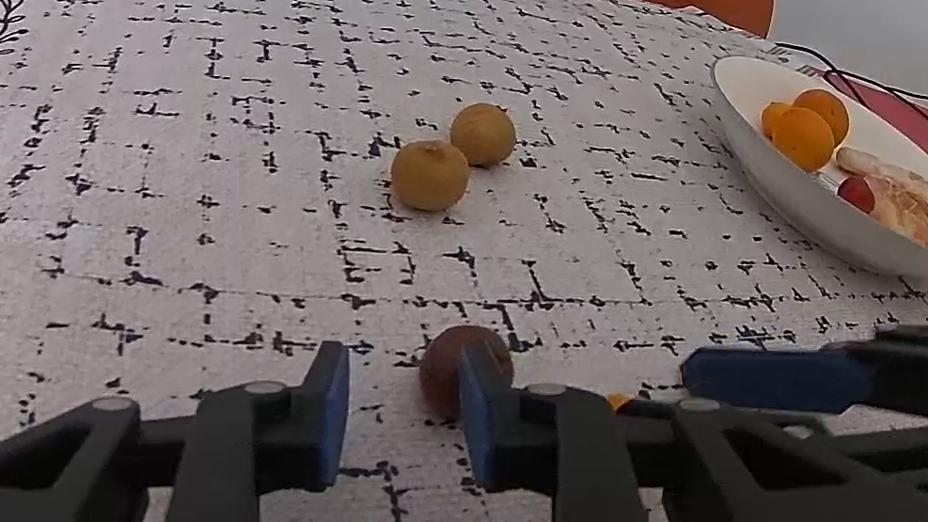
In order to be centred horizontally, the patterned cloth at <103, 161> would have to be shifted to the right.
Distance to the camera of the brown fruit at <438, 369>, compared with the orange at <798, 135>: closer.
If the robot picked up the patterned cloth at <103, 161>, it would carry it to the brown fruit at <438, 369> by moving it to the right in the frame.
To place the orange at <798, 135> at the small round brownish-orange fruit at <427, 173>, the robot would have to move it horizontally to the left in the image.
